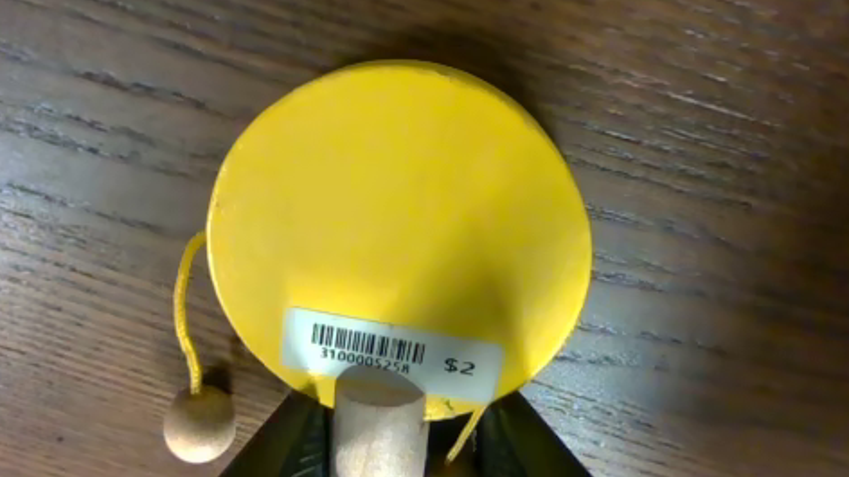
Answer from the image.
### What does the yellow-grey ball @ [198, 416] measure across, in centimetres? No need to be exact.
about 1 cm

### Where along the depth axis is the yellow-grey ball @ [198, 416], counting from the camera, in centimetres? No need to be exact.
about 10 cm

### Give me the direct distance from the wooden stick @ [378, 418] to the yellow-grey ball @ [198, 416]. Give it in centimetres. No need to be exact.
about 4 cm

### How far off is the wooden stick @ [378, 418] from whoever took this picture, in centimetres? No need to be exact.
about 8 cm

